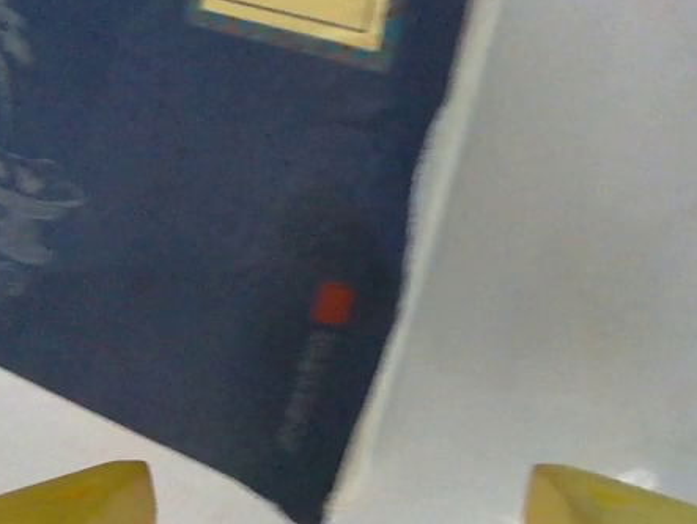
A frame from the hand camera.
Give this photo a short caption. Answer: Dark blue printed item on a pale surface
Let me know the depth of pixel (474, 55). A rough figure will do. Answer: approximately 103 millimetres
How far back from the lens is pixel (296, 195)? A rough figure will do. Answer: approximately 108 millimetres
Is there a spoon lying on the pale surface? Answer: No, there is no spoon in view.
What is the Euclidean distance between pixel (691, 230) and the navy book seen at (147, 210)? A rough figure will do. Answer: approximately 95 millimetres
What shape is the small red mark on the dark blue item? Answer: Roughly square
At what distance from the camera does the navy book seen at (147, 210) appear? A rough figure will do. Answer: approximately 115 millimetres
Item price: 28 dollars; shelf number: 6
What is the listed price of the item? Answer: The listed price is 28 dollars.
